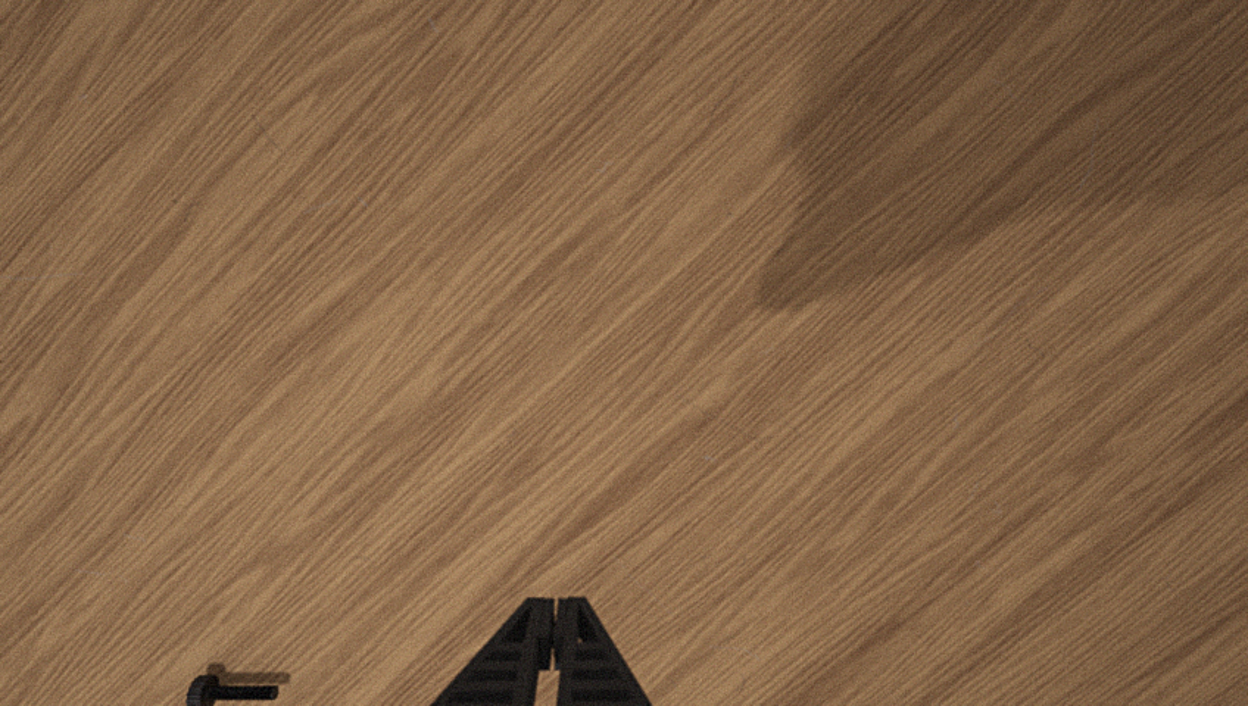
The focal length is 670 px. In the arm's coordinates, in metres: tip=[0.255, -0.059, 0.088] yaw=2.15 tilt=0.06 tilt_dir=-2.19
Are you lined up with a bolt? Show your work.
Bolt: at (214, 692)
Going straight down, the gripper lands at: (586, 453)
Error right in the image ~ -0.160 m
Error up in the image ~ -0.103 m
Image right, in the arm's axes = (cos(yaw), sin(yaw)) = (cos(2.15), sin(2.15)) = (-0.547, 0.837)
Image up, in the arm's axes = (-sin(yaw), cos(yaw)) = (-0.837, -0.547)
Move = error right * image right + error up * image up = -0.160 * (-0.547, 0.837) + (-0.103) * (-0.837, -0.547) = (0.174, -0.078) m
Goal = tip + move = (0.255, -0.059) + (0.174, -0.078) = (0.429, -0.137) m
Length of the move = sqrt(0.174**2 + (-0.078)**2) = 0.191 m
Lined up (within 0.02 m)? 0.191 >= 0.02, so no
